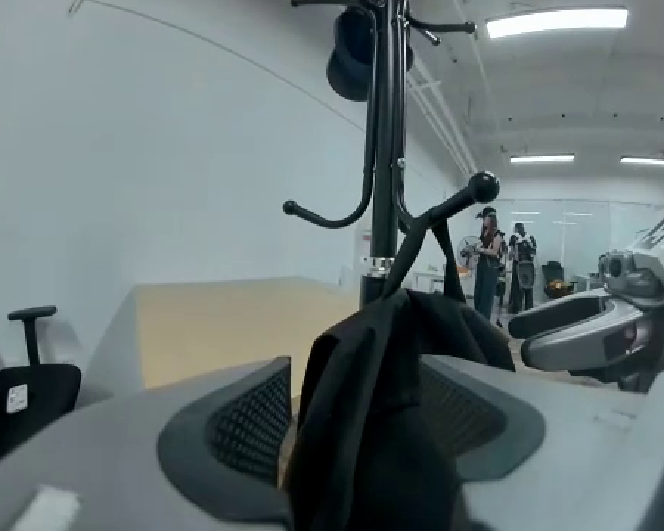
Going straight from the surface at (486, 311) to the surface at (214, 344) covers 2.92 meters.
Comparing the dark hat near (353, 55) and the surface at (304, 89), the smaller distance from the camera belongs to the dark hat near (353, 55).
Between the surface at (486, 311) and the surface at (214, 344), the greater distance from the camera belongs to the surface at (486, 311).
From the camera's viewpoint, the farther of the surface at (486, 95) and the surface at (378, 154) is the surface at (486, 95).
